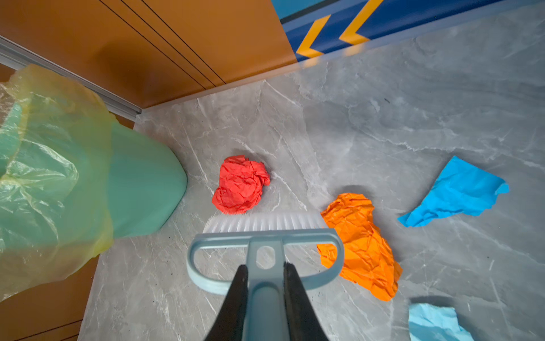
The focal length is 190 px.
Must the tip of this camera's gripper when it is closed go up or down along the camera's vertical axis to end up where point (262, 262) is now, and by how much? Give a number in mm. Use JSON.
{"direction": "down", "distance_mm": 30}

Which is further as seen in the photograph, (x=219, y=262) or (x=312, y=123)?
(x=219, y=262)

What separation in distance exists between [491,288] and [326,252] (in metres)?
0.162

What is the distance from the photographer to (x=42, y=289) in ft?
1.630

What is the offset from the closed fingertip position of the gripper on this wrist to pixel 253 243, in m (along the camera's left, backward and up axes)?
(0.006, -0.013, 0.009)

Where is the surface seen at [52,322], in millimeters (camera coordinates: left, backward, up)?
(575, -512, -395)

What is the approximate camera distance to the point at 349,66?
0.332 metres

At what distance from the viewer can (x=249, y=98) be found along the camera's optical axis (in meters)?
0.429

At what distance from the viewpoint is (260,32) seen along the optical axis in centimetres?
35.9

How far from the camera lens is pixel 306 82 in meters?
0.367

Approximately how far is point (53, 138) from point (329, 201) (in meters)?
0.379

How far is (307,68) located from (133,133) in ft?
1.256

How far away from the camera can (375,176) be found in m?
0.271

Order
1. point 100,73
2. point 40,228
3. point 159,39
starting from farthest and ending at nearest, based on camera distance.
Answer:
1. point 100,73
2. point 159,39
3. point 40,228

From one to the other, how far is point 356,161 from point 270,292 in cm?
25.9

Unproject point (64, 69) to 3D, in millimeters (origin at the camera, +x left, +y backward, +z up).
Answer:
(553, -524, 247)

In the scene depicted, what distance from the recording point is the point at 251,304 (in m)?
0.069

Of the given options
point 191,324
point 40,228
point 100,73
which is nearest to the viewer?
point 40,228

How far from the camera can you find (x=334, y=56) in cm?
35.6

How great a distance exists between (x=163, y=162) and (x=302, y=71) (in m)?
0.343

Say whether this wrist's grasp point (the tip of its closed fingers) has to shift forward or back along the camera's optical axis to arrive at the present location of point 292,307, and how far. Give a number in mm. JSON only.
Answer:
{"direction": "back", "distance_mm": 35}

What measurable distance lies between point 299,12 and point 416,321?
0.427 metres

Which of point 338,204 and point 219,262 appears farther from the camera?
point 219,262

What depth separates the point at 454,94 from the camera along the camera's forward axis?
251mm

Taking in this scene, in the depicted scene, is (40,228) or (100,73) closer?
(40,228)

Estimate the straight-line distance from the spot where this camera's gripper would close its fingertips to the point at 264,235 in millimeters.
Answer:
23

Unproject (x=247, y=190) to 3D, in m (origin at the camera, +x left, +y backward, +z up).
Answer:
(0.034, -0.352, -0.044)
